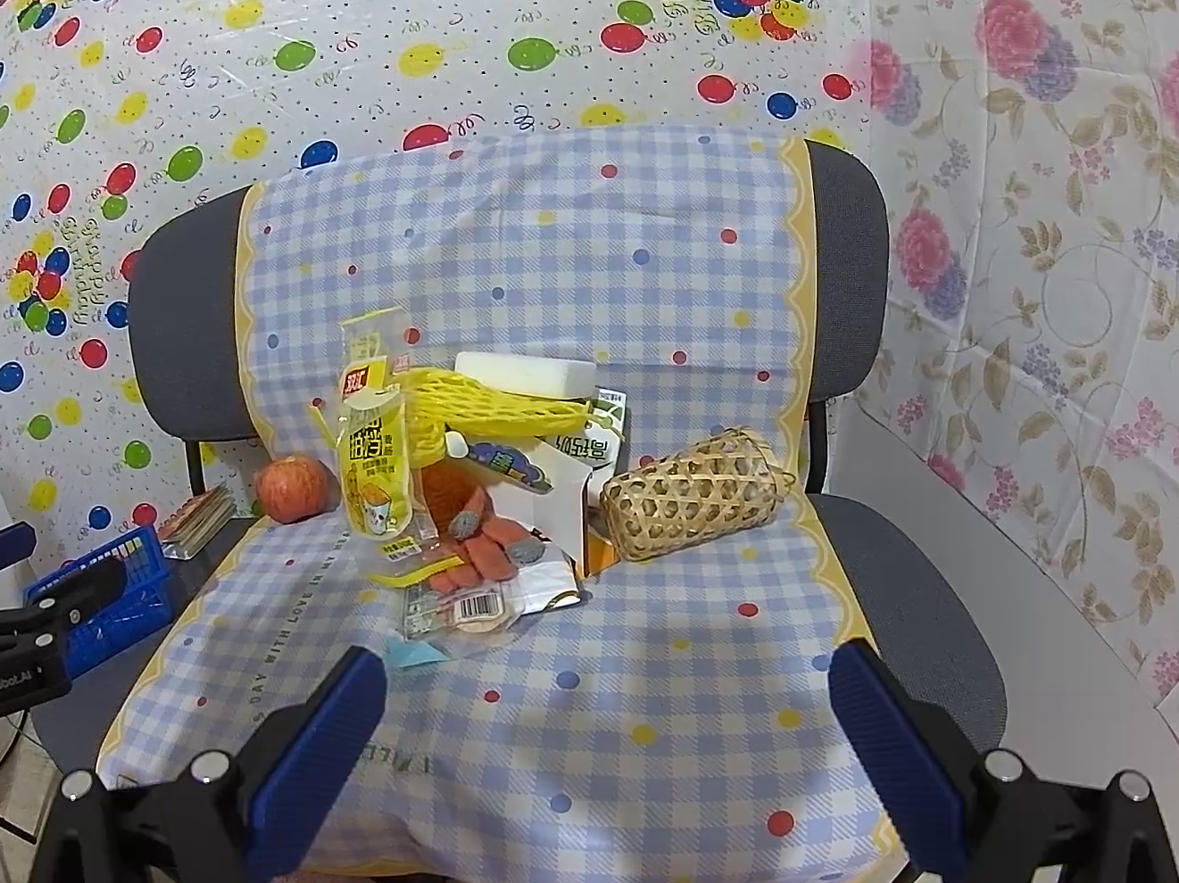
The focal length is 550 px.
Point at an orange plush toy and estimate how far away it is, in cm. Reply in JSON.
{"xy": [489, 544], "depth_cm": 40.7}
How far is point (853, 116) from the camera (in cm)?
55.2
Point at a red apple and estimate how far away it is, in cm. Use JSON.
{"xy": [295, 488], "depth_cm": 49.0}
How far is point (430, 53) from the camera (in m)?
0.42
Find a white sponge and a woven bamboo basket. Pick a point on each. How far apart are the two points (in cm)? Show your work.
White sponge: pixel (499, 371), depth ≈ 40.2 cm
Woven bamboo basket: pixel (727, 483), depth ≈ 42.6 cm
Offset in the image plane ≈ 19.5 cm
Depth offset = 42.6 − 40.2 = 2.4 cm
Total distance = √(offset in the image plane² + depth offset²) = √(19.5² + 2.4²) = 19.6 cm
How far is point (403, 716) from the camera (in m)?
0.30
